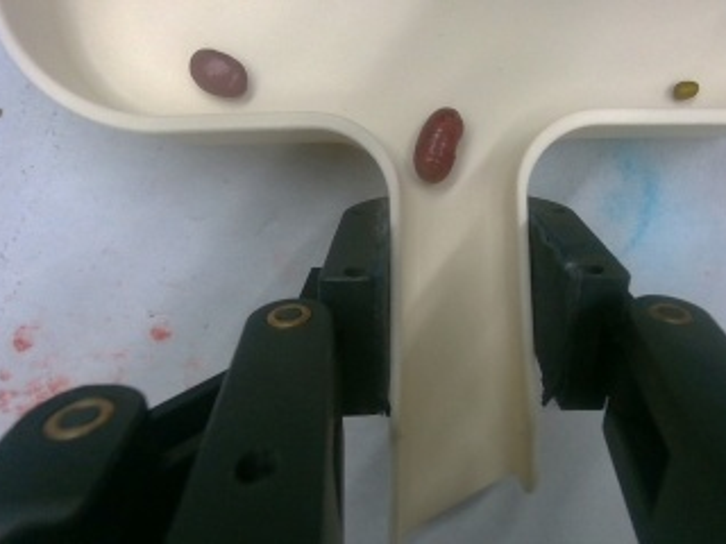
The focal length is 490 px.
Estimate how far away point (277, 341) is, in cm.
6.1
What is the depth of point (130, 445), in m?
0.044
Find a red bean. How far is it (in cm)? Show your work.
Pixel: (441, 141)
Edges: (427, 182), (448, 108)
Size in pixels = √((448 − 427)² + (182 − 108)²) = 77 px
Physical size ≈ 1.5 cm
Depth = focal length × physical size ÷ size in pixels = 490 × 1.5 ÷ 77 = 9.5 cm
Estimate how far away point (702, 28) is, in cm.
10.4
